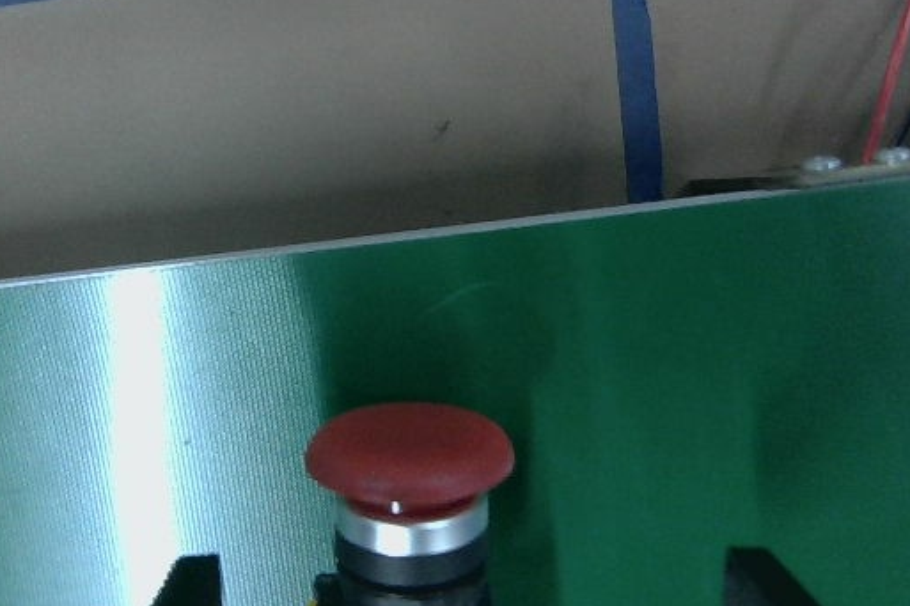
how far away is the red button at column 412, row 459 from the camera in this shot approx. 155 mm
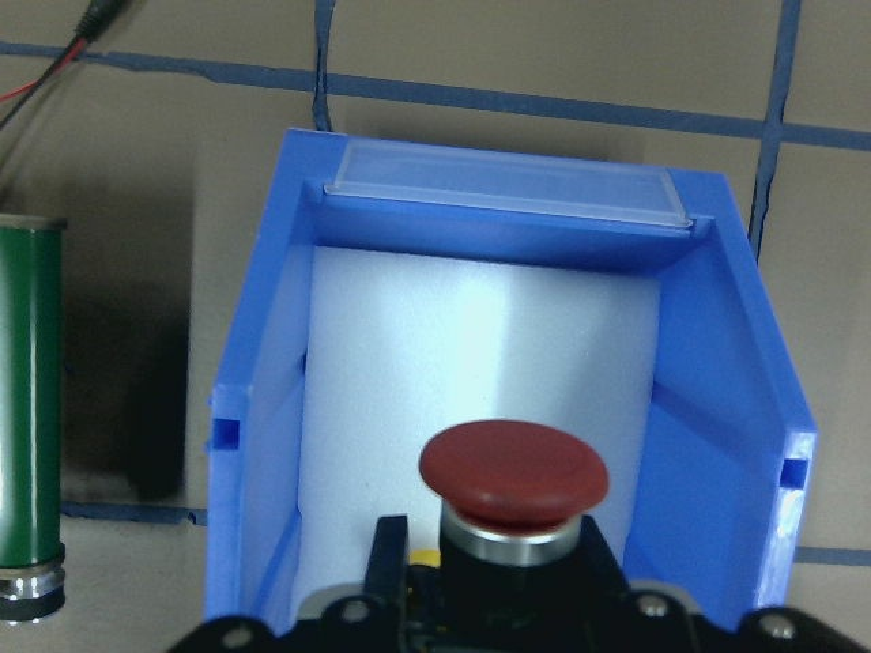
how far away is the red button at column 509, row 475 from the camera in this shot approx. 135 mm
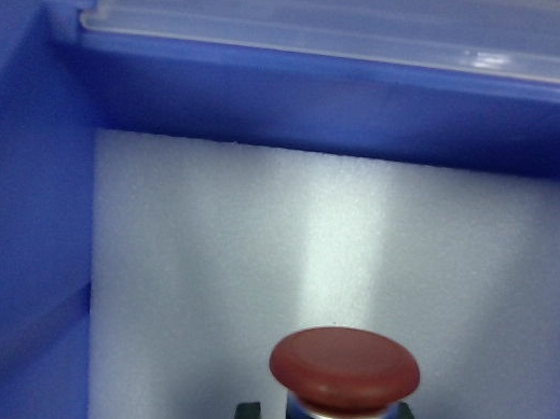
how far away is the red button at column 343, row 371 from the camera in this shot approx. 132 mm
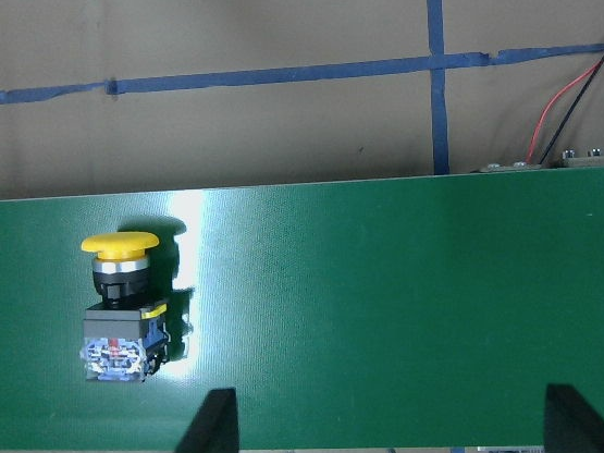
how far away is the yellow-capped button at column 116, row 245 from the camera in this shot approx. 279 mm
